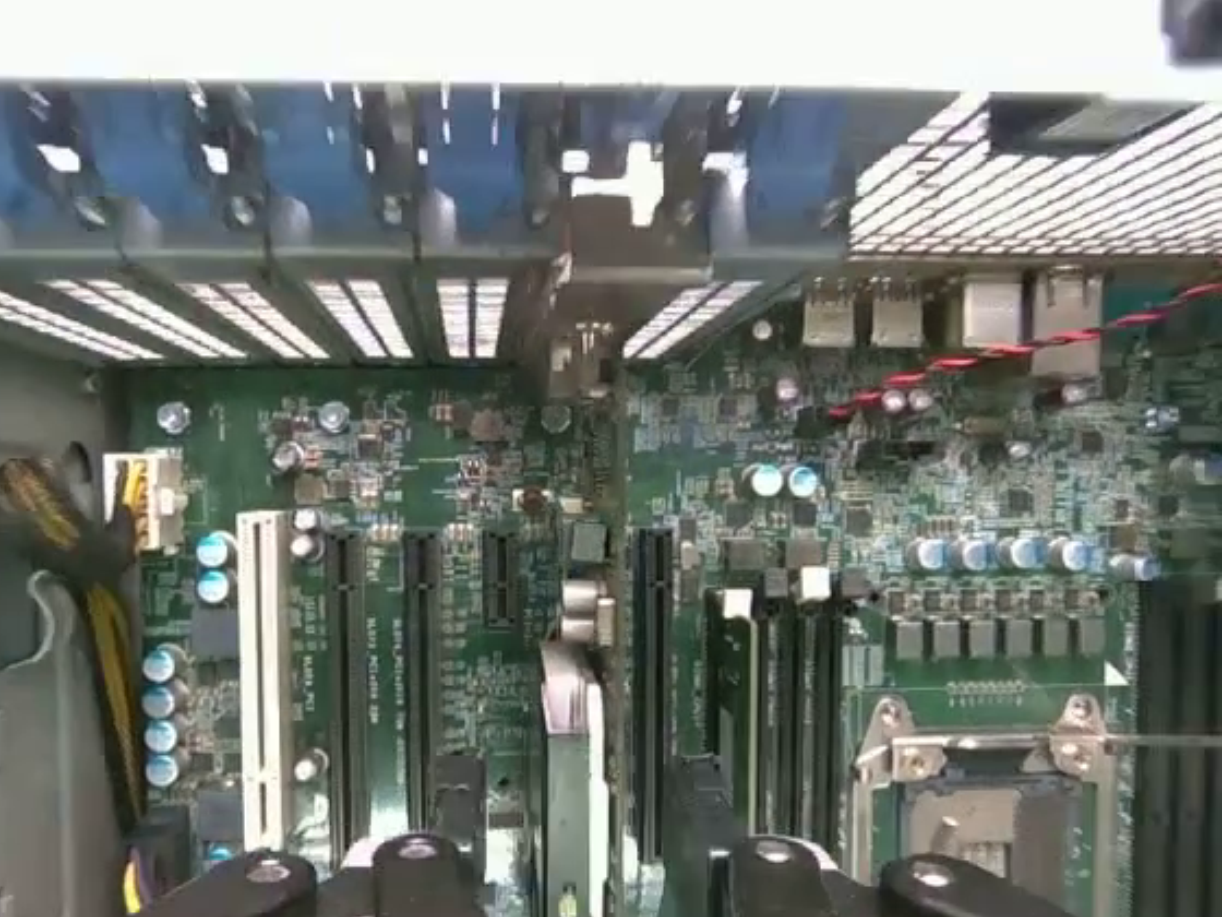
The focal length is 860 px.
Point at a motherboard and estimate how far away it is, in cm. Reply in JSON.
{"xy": [841, 560], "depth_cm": 23.6}
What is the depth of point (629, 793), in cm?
23.3
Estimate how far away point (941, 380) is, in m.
0.234
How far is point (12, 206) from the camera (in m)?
0.110
